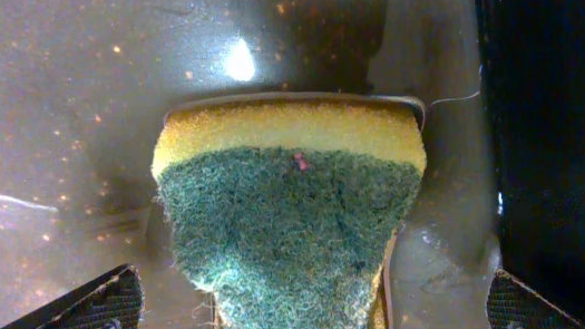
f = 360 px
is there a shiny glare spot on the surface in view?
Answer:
Yes, there's a bright white reflection near the top of the surface.
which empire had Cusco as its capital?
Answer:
The Inca Empire
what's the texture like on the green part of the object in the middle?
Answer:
It looks rough and fuzzy, with matted fibers.
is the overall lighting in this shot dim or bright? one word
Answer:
Dim
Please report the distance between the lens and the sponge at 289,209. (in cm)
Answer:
Roughly 7.6 centimeters.
